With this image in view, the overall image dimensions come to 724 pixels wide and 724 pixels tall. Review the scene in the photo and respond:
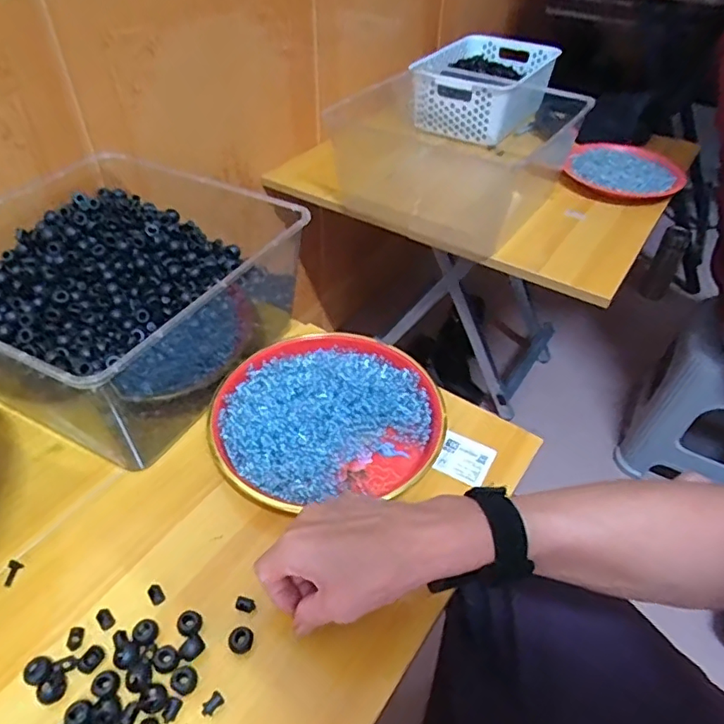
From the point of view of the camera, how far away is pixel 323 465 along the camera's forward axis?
0.498m

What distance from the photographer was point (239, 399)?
524 millimetres

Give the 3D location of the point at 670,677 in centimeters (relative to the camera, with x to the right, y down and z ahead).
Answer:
(26.4, 27.0, 48.0)

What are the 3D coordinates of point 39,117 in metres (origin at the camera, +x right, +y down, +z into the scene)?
(-0.331, -0.250, 0.574)

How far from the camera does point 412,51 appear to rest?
3.473 ft

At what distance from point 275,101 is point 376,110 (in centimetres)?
14.7

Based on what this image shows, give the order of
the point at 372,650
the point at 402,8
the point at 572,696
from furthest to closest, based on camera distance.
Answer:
1. the point at 402,8
2. the point at 572,696
3. the point at 372,650

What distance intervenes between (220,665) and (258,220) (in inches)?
23.16

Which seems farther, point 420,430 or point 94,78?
point 94,78

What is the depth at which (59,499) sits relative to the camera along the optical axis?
49.4cm

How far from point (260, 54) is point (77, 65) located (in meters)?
0.259

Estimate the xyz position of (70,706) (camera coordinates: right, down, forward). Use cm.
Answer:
(-19.0, 22.4, 36.6)

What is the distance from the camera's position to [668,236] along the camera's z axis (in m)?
1.215

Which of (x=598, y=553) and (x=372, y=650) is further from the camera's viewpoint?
(x=372, y=650)

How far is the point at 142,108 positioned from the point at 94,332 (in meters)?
0.284

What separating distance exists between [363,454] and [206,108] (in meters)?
0.514

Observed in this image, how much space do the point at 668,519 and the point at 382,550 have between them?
180 mm

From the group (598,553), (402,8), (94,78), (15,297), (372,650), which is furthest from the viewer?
(402,8)

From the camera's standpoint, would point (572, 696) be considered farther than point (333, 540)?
Yes

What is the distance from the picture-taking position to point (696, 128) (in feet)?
4.146

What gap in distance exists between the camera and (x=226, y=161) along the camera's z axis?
790mm

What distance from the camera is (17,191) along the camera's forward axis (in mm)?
576

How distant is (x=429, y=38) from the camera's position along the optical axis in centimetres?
103.2
